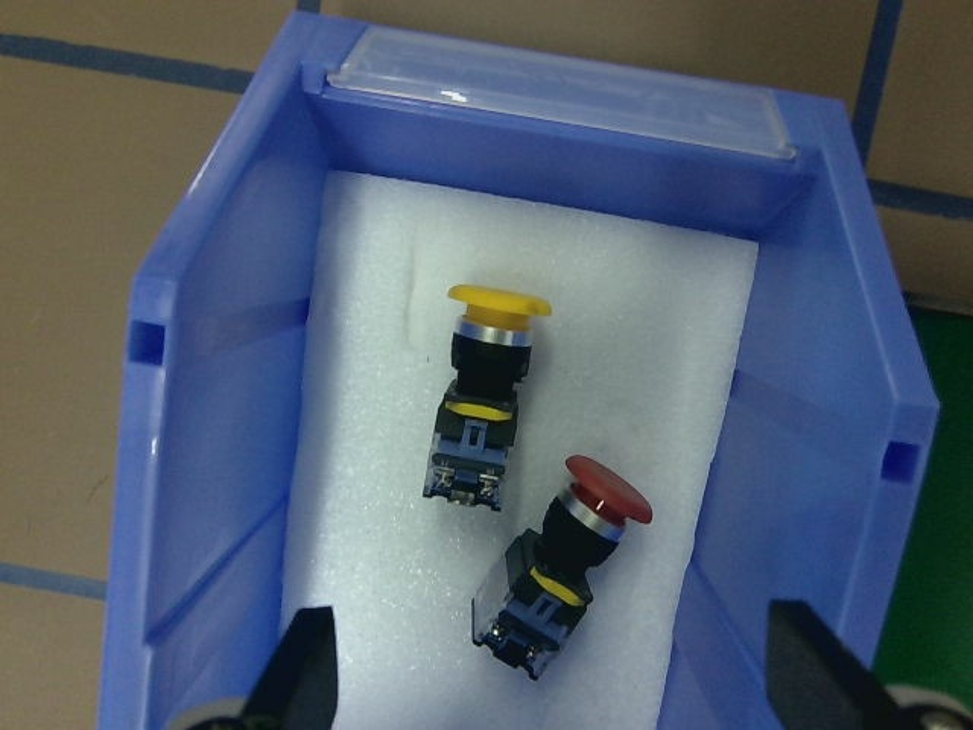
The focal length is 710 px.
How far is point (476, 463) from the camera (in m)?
0.262
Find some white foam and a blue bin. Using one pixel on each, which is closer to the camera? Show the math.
White foam: at (627, 387), depth ≈ 29.5 cm
Blue bin: at (815, 475), depth ≈ 21.0 cm
Comparison: 21.0 < 29.5
Closer to the camera: blue bin
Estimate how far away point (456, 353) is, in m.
0.259
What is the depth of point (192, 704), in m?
0.227
